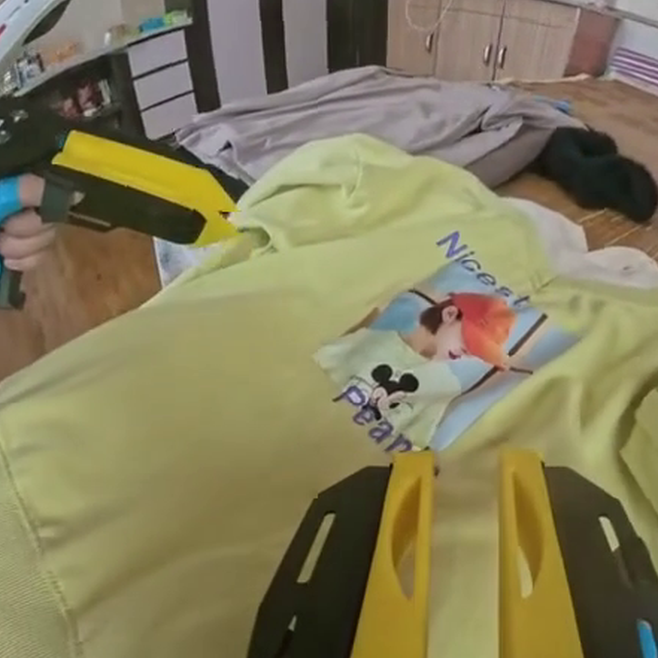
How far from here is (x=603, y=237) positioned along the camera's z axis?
1.801ft

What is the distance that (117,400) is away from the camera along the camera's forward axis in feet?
1.04

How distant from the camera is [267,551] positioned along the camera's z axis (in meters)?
0.23

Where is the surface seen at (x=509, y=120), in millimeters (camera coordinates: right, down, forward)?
(288, -396, 687)

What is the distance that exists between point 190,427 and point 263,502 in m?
0.09

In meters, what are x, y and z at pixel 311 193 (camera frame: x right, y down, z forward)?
(-0.028, -0.168, 0.529)

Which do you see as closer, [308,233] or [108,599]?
[108,599]

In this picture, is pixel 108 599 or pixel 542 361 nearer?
pixel 108 599

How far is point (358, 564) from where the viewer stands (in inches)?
2.91

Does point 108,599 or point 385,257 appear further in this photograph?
point 385,257

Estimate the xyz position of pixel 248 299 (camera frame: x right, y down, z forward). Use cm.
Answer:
(-7.7, -3.0, 41.3)

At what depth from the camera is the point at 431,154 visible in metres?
0.65

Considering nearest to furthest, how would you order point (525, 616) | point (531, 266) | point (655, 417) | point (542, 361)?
point (525, 616), point (655, 417), point (542, 361), point (531, 266)

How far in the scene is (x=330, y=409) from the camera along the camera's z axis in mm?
321

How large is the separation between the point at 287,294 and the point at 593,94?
5.763 feet

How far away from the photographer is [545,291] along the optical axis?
39.1 centimetres

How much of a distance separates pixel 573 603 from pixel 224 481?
255mm

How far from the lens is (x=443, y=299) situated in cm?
39.1

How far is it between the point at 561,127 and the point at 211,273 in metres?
0.68

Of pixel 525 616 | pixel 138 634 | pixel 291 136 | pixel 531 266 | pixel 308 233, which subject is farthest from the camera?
pixel 291 136

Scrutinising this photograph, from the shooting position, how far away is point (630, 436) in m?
0.27

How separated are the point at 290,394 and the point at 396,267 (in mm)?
181

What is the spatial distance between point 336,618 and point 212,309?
36.0cm
